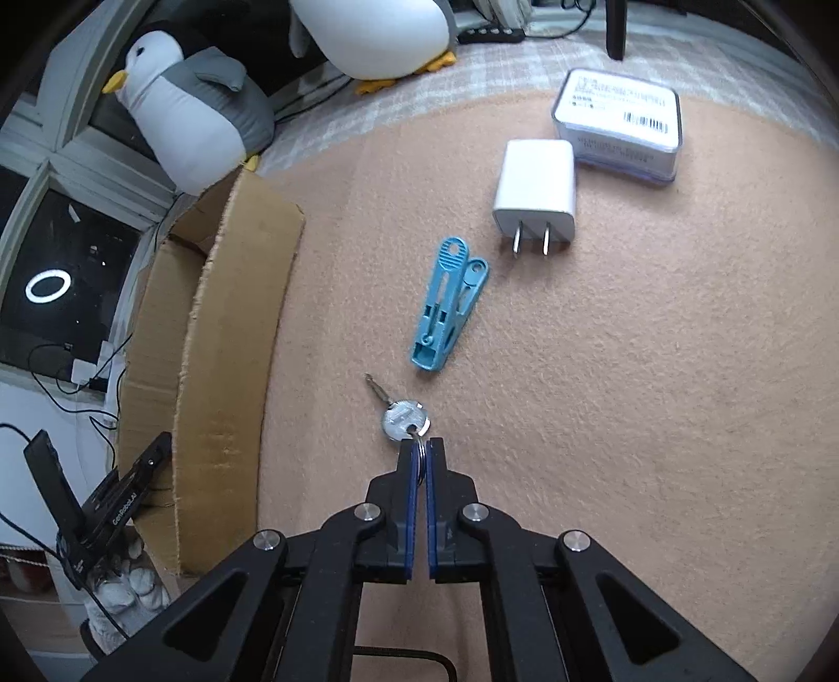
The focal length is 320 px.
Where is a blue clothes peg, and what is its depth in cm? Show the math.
Pixel: (446, 310)
Opposite edges: (433, 372), (468, 245)
Size in the image = √((468 - 433)² + (372 - 245)²) = 132 px
Real size ≈ 5.3 cm
Depth = focal length × real size / size in the image = 320 × 5.3 / 132 = 12.8 cm
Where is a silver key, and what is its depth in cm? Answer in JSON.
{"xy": [400, 416], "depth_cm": 13.5}
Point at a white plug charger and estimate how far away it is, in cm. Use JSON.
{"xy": [534, 191], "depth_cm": 11.6}
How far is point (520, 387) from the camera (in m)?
0.13
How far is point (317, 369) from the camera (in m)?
0.17
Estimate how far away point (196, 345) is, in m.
0.14
